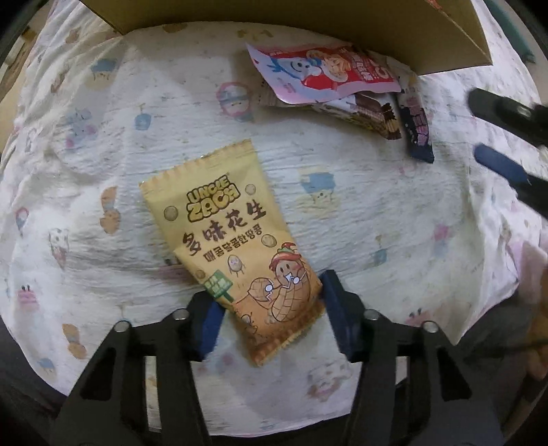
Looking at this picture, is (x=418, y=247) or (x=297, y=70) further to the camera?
(x=418, y=247)

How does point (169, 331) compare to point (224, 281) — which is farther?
point (224, 281)

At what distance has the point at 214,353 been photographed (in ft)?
0.32

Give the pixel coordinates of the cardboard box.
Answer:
(308, 20)

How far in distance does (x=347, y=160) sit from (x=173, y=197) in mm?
94

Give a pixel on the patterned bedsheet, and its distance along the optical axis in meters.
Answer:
(360, 205), 0.116 meters

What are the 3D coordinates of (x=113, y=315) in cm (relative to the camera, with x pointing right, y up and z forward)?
(-9.8, -5.7, 9.0)

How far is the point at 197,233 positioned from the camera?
3.42 inches

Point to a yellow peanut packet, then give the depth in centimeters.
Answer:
(236, 247), 9.3 centimeters

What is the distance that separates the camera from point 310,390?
97 millimetres

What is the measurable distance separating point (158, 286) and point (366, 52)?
0.21m

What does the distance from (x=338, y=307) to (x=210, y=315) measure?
0.179 feet

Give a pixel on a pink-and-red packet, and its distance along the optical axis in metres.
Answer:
[322,73], 0.096 metres

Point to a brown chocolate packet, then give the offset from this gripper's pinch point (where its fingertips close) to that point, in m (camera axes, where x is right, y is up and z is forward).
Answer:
(373,113), offset (0.058, 0.097, -0.027)

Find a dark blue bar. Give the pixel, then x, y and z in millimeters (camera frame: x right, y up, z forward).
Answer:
(417, 126), at (105, 69, 119)

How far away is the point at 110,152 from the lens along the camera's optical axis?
89mm

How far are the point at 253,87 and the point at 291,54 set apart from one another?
3.3 cm

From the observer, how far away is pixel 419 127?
0.388 ft

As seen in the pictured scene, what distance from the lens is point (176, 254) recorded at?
0.08 metres

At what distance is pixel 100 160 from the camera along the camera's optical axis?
0.09 meters

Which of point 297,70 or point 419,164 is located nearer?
point 297,70

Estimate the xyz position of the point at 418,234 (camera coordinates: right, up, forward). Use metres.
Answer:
(0.100, -0.010, 0.124)

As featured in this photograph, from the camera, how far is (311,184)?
11.1 centimetres
